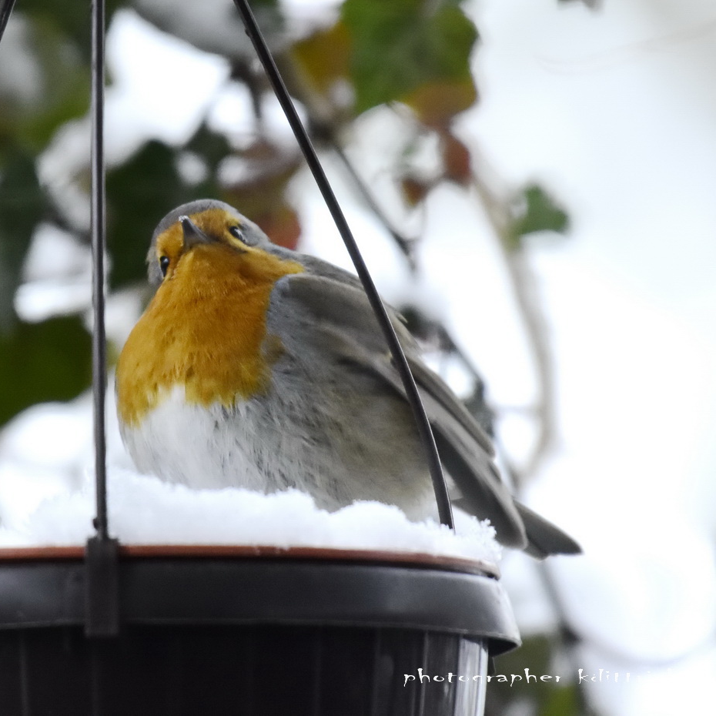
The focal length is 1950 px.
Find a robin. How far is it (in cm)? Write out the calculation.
Pixel: (291, 385)
Opposite edges: (147, 270), (576, 551)
Size in pixels = √((576 − 147)² + (551 − 270)²) = 513 px
Physical size ≈ 12.3 cm
Depth = focal length × physical size / size in pixels = 1950 × 12.3 / 513 = 46.8 cm
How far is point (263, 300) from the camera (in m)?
0.475
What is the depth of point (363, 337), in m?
0.480
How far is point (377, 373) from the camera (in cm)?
47.1
